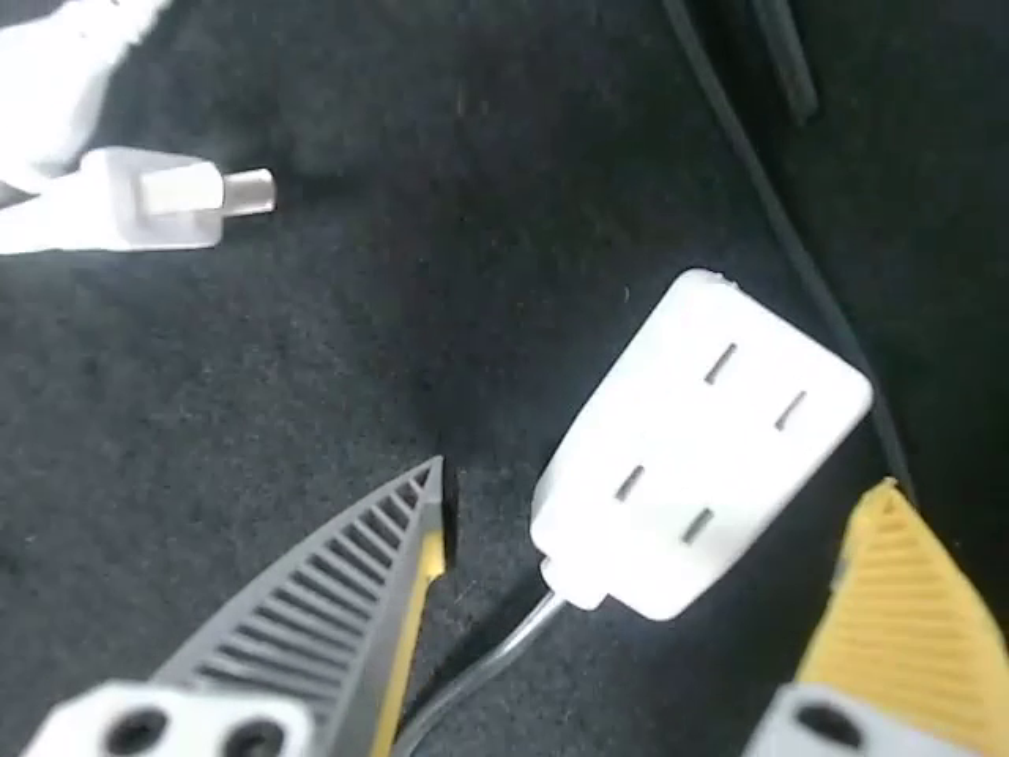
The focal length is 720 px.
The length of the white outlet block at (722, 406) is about 5.6 centimeters.
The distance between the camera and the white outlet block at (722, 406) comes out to 10.4 centimeters.
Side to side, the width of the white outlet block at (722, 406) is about 3.2 centimeters.
